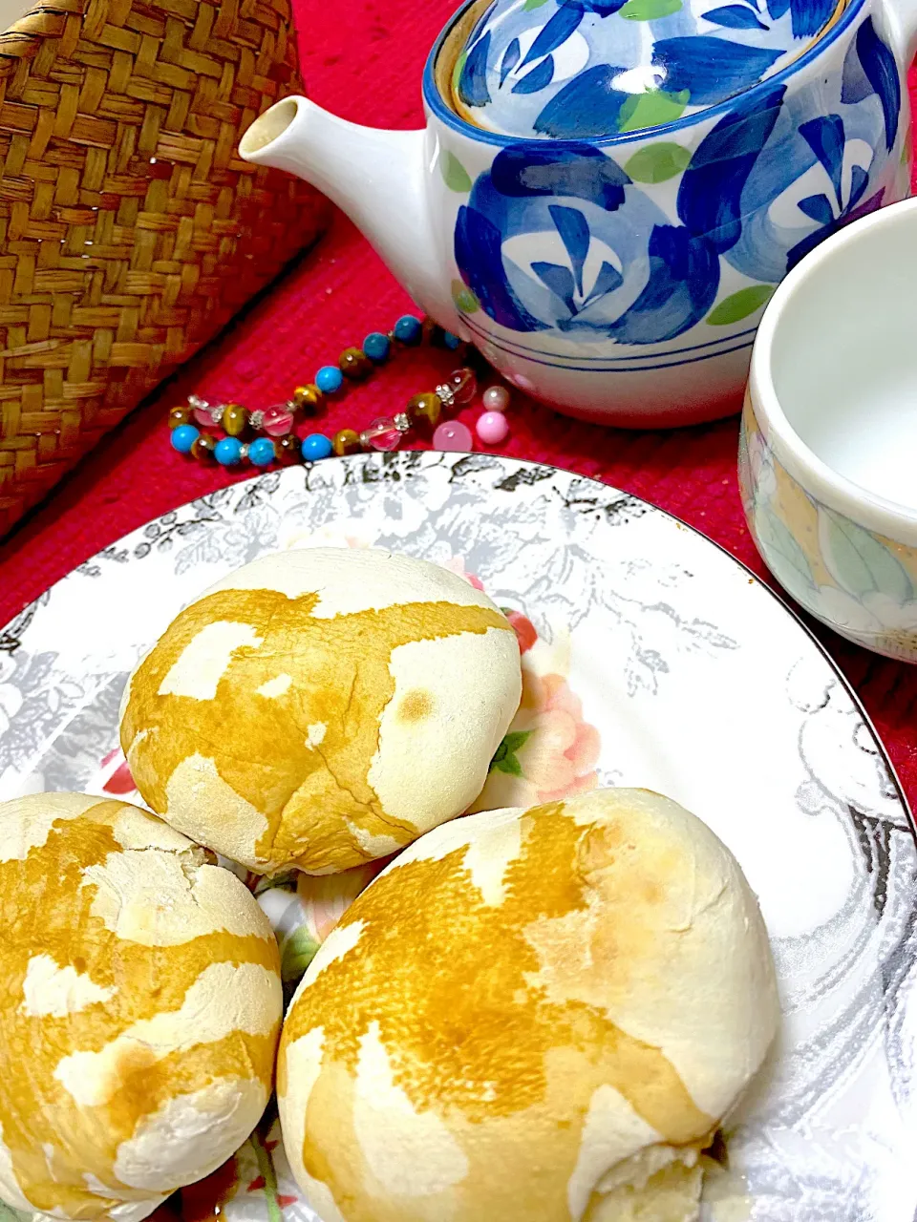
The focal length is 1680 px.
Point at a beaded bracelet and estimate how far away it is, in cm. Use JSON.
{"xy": [330, 385], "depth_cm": 41.9}
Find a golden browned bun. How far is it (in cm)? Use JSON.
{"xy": [323, 709], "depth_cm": 29.8}
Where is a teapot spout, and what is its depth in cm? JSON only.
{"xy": [361, 187], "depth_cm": 35.5}
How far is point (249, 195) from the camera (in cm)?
42.4
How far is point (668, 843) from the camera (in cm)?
26.5
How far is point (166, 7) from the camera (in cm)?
38.1
